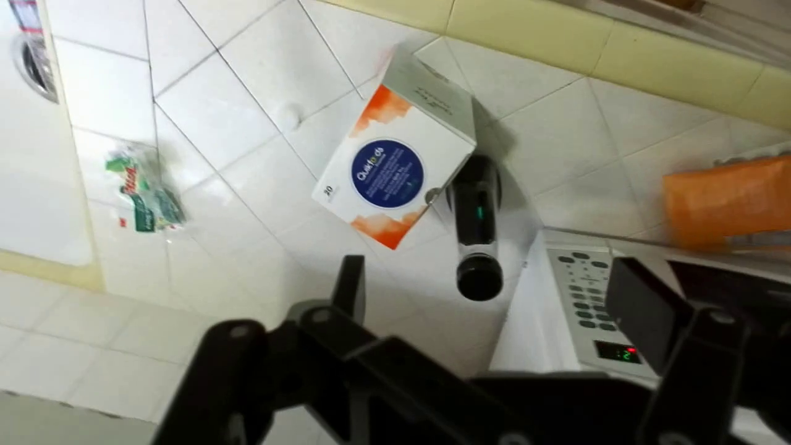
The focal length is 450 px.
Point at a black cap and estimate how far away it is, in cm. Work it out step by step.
Location: (479, 272)
Edges: (456, 277), (502, 277)
Span in the image = 502 − 456 = 46 px
True span ≈ 3.9 cm
Distance from the camera = focal length × true span / span in the image = 450 × 3.9 / 46 = 38.2 cm
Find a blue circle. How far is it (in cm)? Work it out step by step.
Location: (385, 164)
Edges: (357, 153), (417, 193)
Span in the image = √((417 − 357)² + (193 − 153)²) = 72 px
True span ≈ 6.4 cm
Distance from the camera = focal length × true span / span in the image = 450 × 6.4 / 72 = 40.0 cm
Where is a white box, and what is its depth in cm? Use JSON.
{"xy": [408, 146], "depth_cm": 38.5}
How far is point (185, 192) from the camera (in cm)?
60.4
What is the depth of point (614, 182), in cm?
52.8
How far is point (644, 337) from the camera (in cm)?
13.6
